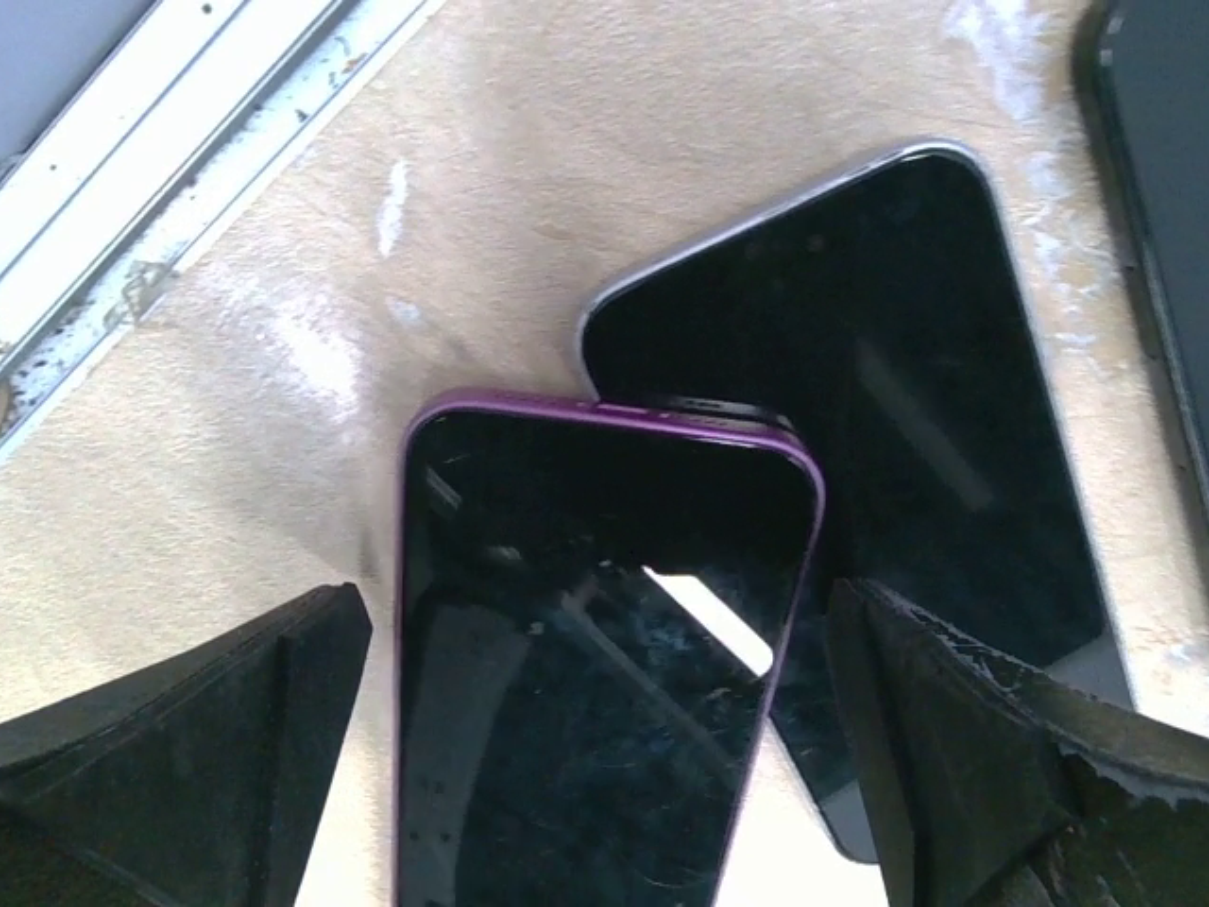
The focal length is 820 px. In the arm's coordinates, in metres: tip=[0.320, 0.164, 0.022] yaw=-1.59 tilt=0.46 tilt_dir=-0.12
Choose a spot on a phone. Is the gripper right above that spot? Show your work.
Phone: at (609, 524)
Spot straight below the gripper: (598, 598)
Offset right in the image ≈ 0.002 m
Offset up in the image ≈ 0.017 m
Image right, in the arm's axes = (cos(yaw), sin(yaw)) = (cos(-1.59), sin(-1.59)) = (-0.019, -1.000)
Image up, in the arm's axes = (-sin(yaw), cos(yaw)) = (1.000, -0.019)
Move = offset right * image right + offset up * image up = 0.002 * (-0.019, -1.000) + 0.017 * (1.000, -0.019) = (0.017, -0.002) m
New position = tip + move = (0.320, 0.164) + (0.017, -0.002) = (0.337, 0.162) m
Distance to move = sqrt(0.017^2 + (-0.002)^2) = 0.017 m
Lined up (within 0.02 m)? 0.017 < 0.02, so yes
